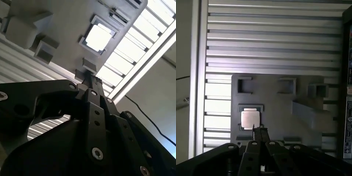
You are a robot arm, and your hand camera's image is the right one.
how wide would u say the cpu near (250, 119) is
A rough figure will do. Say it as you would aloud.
four centimetres
